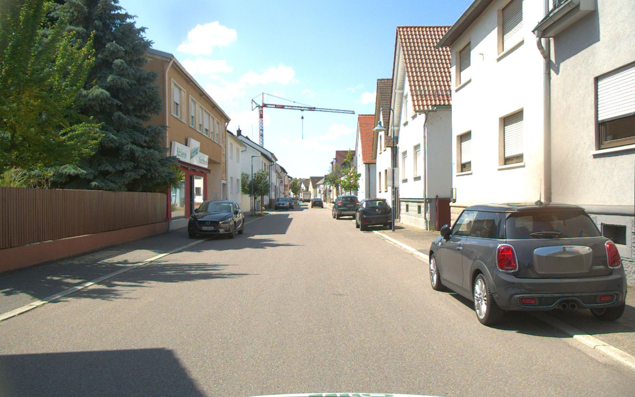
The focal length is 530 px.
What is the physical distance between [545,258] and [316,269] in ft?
19.8

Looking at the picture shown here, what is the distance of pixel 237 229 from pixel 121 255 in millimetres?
7921

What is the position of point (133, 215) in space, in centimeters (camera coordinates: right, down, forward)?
(-678, 68, 1914)

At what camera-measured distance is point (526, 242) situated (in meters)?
6.24

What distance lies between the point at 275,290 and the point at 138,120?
1148cm

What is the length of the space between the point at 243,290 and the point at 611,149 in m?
6.76

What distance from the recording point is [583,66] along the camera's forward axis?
1035 cm

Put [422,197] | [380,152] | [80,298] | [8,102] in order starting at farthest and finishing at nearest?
[380,152], [422,197], [8,102], [80,298]

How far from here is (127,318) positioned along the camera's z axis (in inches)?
276

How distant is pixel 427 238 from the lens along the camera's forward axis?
62.9 ft

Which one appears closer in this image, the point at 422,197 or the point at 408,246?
the point at 408,246

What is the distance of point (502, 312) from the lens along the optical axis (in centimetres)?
689

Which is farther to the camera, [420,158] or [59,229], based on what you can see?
[420,158]

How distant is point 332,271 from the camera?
36.3 ft

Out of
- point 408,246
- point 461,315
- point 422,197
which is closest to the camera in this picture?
point 461,315

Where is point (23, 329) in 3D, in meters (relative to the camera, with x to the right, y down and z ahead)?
(-3.64, 1.55, 6.51)

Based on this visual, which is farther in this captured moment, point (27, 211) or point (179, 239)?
point (179, 239)

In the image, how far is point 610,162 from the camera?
949 centimetres

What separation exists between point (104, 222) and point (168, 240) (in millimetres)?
3644

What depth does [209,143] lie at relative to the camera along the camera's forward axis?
116 ft

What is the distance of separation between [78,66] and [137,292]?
21.6 ft

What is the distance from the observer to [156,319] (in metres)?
6.84

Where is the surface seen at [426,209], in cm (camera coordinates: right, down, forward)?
(463, 61, 2384)
